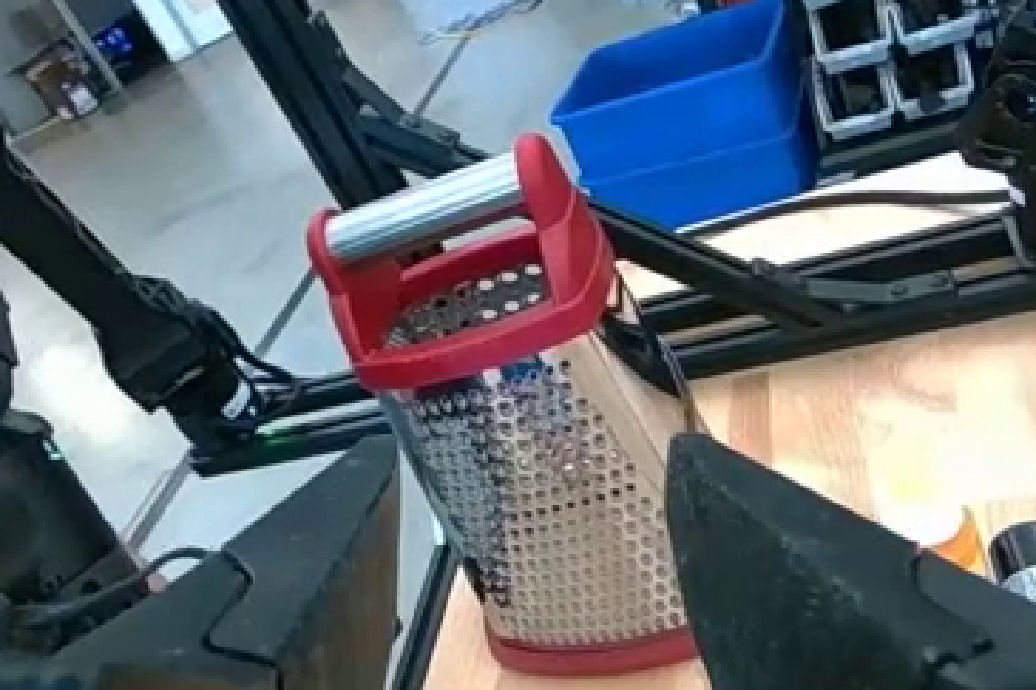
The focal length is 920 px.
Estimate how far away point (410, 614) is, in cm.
53.3
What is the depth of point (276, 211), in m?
3.746
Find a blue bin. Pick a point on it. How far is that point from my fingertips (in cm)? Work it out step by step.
Where the fingertips would meet: at (530, 468), depth ~ 10.9 cm
Blue bin: at (685, 92), depth ~ 204.1 cm
Ahead = object depth - fingertip depth = 204.1 - 10.9 = 193.2 cm
Right of the fingertips ~ 53.4 cm
Down from the fingertips ~ -50.8 cm
Straight-line distance = sqrt(ahead**2 + right**2 + down**2) = sqrt(193.2**2 + 53.4**2 + (-50.8)**2) = 206.8 cm
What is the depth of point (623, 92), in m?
2.504
